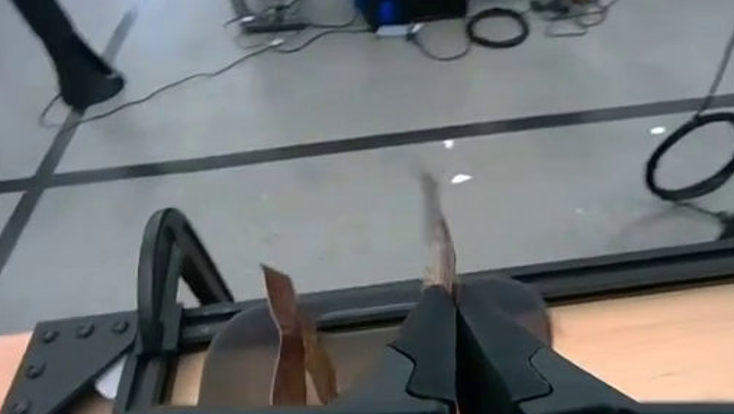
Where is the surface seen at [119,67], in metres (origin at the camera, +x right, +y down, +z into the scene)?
(-1.103, -0.621, 2.203)

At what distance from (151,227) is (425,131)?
4.780ft

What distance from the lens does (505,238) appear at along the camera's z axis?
1.313 m

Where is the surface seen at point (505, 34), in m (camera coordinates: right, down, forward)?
(0.604, -0.750, 2.036)

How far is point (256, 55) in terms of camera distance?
2146 mm

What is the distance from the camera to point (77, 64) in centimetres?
195.9

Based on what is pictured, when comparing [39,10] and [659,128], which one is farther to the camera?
[39,10]

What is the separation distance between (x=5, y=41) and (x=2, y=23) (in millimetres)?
218

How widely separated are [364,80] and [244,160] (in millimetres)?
593

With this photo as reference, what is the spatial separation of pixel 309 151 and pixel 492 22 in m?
1.086

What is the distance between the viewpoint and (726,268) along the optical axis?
25.5 centimetres

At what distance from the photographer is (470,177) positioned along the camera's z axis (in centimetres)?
149.1

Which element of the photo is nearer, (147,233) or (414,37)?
(147,233)

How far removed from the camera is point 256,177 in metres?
1.614

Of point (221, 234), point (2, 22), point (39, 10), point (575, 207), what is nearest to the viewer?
point (575, 207)

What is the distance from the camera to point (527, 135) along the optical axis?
1.590m

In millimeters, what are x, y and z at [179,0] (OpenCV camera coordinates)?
(-987, -1085, 2594)

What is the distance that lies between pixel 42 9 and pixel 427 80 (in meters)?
1.427

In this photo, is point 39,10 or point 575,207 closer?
point 575,207

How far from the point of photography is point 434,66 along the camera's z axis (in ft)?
6.355

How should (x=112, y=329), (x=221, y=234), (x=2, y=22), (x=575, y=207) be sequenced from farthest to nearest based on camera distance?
(x=2, y=22), (x=221, y=234), (x=575, y=207), (x=112, y=329)

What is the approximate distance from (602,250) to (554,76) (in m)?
0.842

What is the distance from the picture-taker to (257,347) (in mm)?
195
